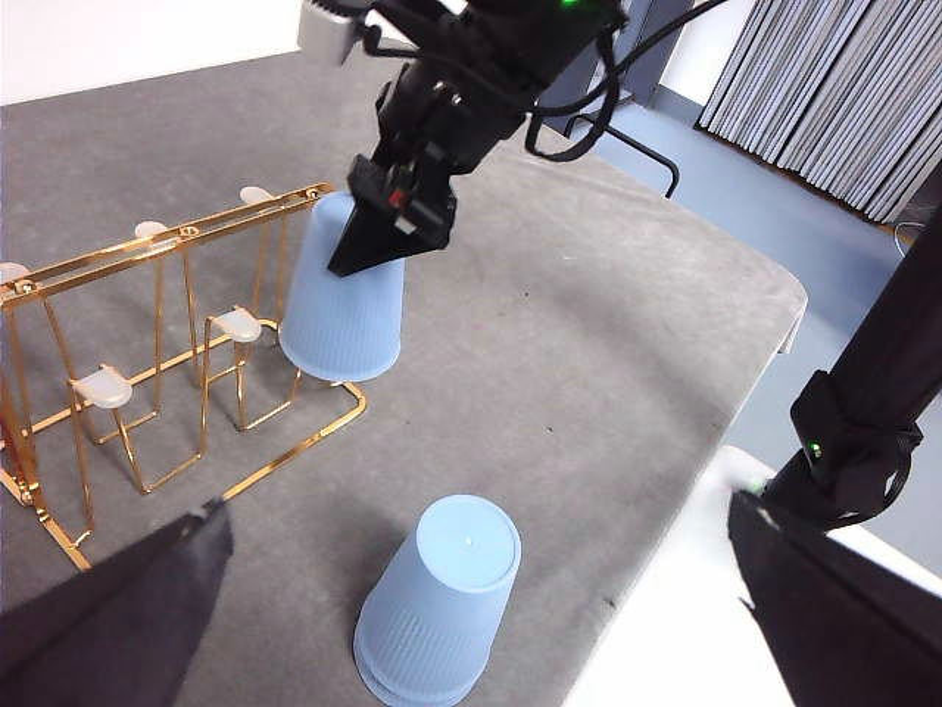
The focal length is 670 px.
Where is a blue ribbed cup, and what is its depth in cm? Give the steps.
Location: (342, 323)
Edges: (293, 275), (400, 301)
Span in pixels = √((400 - 293)² + (301 - 275)²) = 110 px
Physical span ≈ 7.1 cm
Depth = focal length · physical span / span in pixels = 670 · 7.1 / 110 = 43.2 cm
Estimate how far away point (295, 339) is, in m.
0.45
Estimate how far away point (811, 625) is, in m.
0.10
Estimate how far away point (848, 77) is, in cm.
299.7
